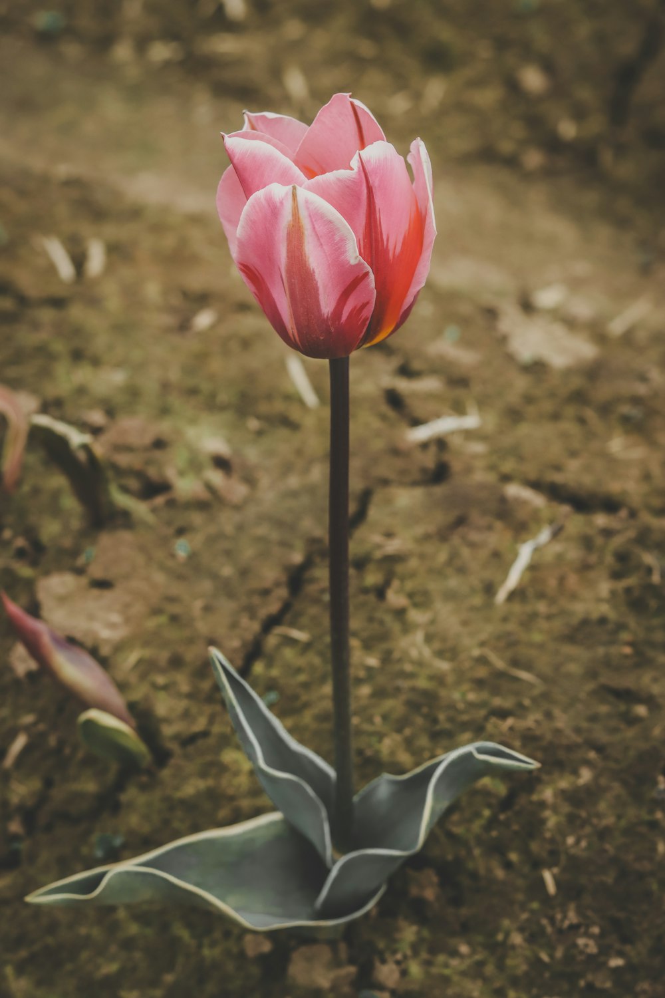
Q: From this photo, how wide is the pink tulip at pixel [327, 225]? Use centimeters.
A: 5.2 centimeters
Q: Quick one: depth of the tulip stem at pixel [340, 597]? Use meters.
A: 0.310 meters
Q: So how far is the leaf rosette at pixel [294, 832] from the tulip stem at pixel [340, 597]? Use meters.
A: 0.083 meters
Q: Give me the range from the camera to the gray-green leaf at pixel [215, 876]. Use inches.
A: 13.3 inches
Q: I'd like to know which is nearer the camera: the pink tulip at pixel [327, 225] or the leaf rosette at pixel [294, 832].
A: The pink tulip
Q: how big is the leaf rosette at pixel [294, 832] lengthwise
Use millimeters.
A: 141 millimeters
